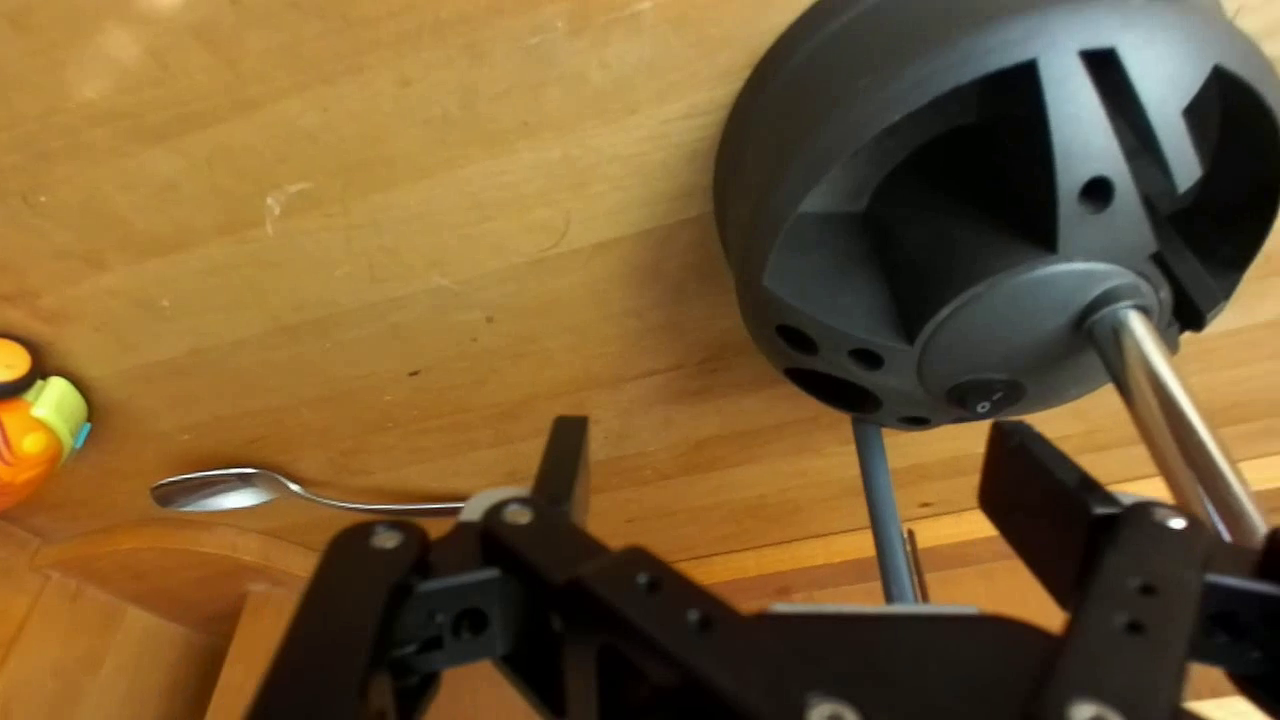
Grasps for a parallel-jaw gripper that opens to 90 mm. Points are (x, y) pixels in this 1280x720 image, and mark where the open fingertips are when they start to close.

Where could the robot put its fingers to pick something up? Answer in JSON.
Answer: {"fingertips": [[221, 441], [265, 508]]}

